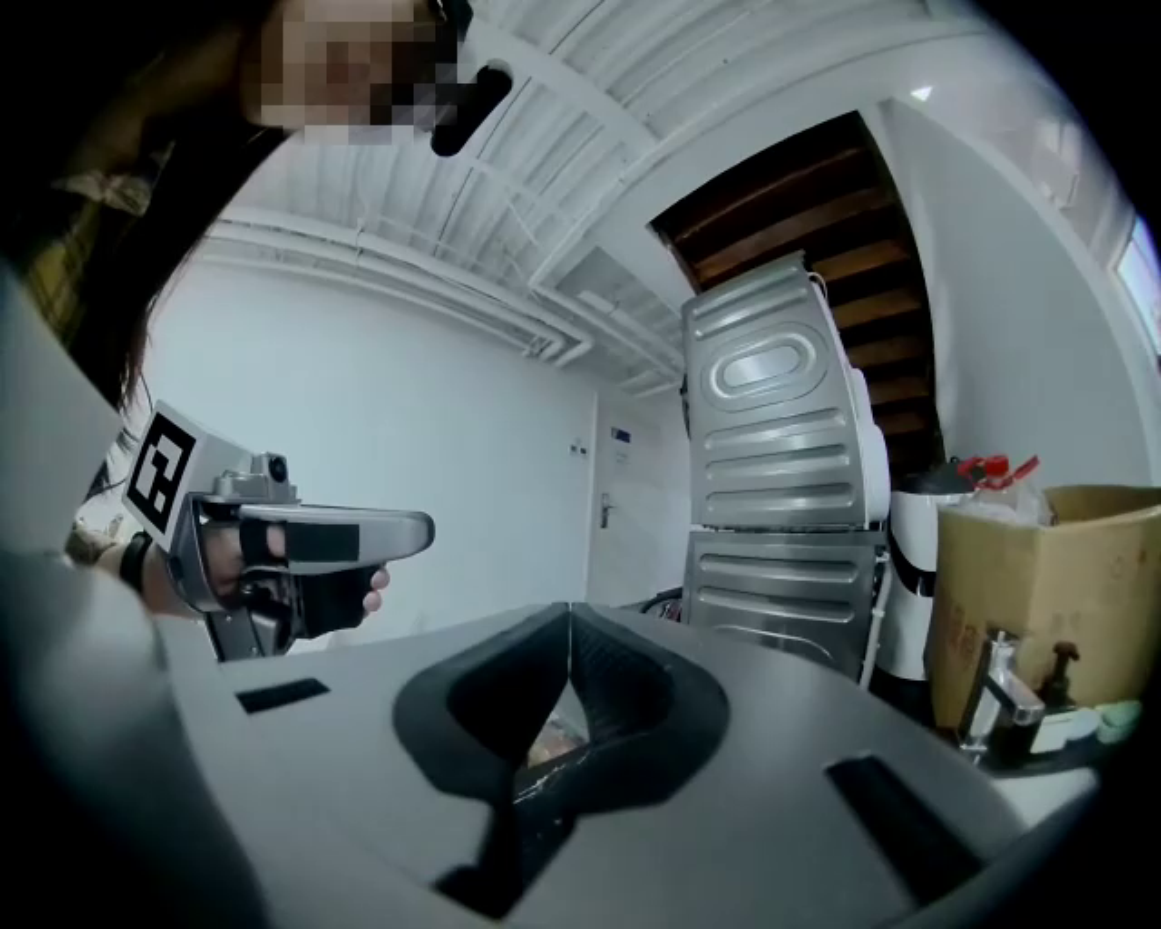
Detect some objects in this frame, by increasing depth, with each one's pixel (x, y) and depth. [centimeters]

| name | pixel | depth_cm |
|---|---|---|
| silver metal appliance | [790, 479] | 58.0 |
| white door | [628, 512] | 261.1 |

